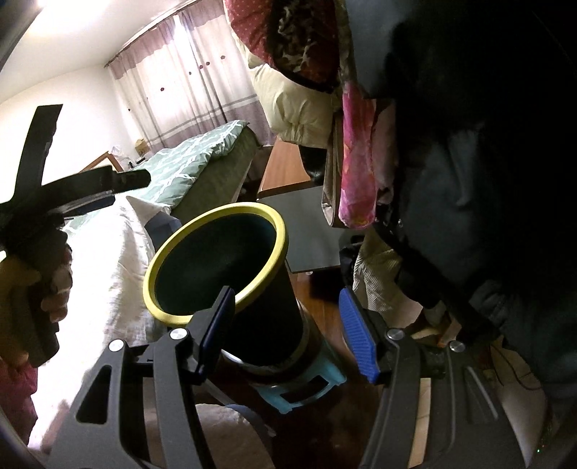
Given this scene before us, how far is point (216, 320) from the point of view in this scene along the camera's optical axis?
3.52 inches

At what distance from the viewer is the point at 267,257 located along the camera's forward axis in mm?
414

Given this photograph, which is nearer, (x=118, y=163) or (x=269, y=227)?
(x=269, y=227)

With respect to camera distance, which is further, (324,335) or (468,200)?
(324,335)

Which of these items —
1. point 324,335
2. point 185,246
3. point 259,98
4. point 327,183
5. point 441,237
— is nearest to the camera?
point 441,237

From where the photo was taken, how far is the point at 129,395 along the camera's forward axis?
4.5 centimetres

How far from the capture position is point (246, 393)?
2.351 ft

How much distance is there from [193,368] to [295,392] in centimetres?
65.4

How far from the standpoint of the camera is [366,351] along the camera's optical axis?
7.0 centimetres

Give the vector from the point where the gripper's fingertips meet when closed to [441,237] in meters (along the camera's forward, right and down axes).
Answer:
(0.014, 0.120, -0.035)

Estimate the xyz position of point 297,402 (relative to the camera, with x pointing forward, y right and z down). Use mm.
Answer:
(581, 35, 551)

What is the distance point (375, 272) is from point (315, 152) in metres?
0.253

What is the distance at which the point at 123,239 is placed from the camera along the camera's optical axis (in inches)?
13.37

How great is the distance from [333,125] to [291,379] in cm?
53.0

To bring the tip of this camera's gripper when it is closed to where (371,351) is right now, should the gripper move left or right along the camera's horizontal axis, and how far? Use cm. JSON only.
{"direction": "right", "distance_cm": 2.9}

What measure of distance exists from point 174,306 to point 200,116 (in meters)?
3.131

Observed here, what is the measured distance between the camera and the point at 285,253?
0.263 m

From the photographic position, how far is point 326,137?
27.4 cm

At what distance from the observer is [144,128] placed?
2685 millimetres

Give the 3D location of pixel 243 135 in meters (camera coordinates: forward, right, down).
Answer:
(1.886, -0.400, -0.939)

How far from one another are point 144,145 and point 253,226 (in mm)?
3669

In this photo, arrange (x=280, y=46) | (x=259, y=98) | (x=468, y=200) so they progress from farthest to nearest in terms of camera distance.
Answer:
1. (x=259, y=98)
2. (x=280, y=46)
3. (x=468, y=200)

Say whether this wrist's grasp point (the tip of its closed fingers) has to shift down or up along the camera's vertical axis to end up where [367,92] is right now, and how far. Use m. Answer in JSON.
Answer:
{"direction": "up", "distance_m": 0.112}

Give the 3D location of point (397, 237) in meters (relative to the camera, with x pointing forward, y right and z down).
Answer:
(0.213, 0.117, 0.002)

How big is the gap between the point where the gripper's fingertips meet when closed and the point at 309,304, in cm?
88.5

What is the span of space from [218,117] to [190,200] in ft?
7.409

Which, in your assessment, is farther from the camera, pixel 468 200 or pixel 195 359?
pixel 468 200
